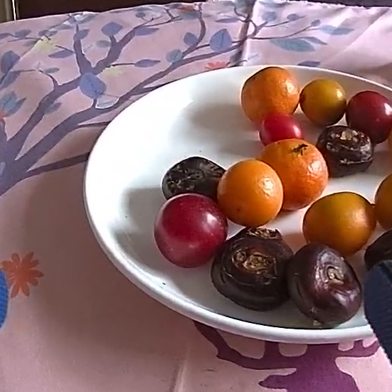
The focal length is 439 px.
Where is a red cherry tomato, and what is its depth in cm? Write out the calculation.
Position in the image: (191, 229)
Edge pixels: (168, 261), (212, 198)
Size in pixels = √((212 − 168)² + (261 − 198)²) = 77 px
Real size ≈ 3.9 cm
Depth = focal length × real size ÷ size in pixels = 439 × 3.9 ÷ 77 = 22.2 cm
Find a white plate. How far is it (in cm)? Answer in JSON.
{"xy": [120, 176], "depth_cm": 28.1}
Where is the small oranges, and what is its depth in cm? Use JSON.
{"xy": [294, 172], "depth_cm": 24.3}
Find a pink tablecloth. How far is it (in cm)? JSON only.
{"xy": [77, 389], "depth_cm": 18.2}
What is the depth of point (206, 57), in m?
0.460
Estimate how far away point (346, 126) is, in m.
0.293
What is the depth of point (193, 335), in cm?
20.6
